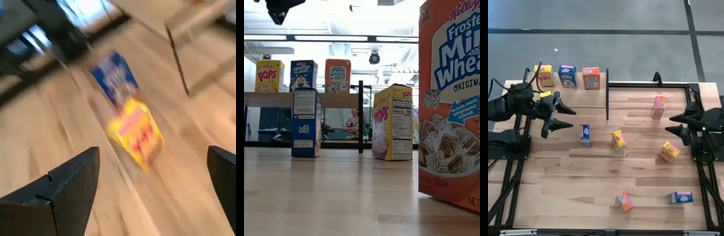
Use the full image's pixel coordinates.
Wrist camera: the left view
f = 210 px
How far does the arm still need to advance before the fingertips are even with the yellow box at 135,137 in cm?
22.2

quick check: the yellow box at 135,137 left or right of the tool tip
left

